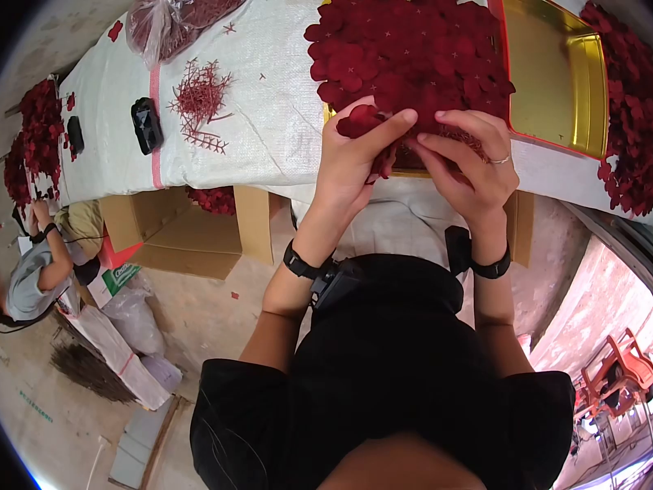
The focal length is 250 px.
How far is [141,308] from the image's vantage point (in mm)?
1403

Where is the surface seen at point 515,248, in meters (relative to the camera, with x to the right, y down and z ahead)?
(0.624, 0.008, 0.661)

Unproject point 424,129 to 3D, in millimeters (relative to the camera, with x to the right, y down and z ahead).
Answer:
(83, -100, 188)

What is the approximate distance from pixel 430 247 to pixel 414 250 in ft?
0.101

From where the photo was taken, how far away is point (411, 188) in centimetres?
35.3

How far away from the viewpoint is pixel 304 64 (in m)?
0.290

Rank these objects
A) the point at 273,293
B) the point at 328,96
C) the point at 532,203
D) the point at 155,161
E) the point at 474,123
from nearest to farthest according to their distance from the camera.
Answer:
the point at 474,123 → the point at 328,96 → the point at 273,293 → the point at 155,161 → the point at 532,203

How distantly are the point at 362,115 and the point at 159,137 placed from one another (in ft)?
1.259

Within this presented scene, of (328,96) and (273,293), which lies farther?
(273,293)

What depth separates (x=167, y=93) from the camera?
324 millimetres

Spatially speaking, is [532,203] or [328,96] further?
[532,203]

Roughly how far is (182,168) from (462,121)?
1.389 ft

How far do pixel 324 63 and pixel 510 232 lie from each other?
775mm

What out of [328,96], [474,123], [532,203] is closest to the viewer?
[474,123]

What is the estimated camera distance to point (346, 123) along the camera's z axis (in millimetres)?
201

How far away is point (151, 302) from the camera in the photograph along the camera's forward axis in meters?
1.551

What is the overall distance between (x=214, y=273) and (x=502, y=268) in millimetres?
675

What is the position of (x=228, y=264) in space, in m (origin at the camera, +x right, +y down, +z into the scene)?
(-0.290, 0.055, 0.702)

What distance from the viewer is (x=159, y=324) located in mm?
1636

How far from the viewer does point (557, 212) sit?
2.776ft

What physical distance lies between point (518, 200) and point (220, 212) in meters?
1.081

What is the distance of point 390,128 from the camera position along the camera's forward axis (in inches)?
7.24
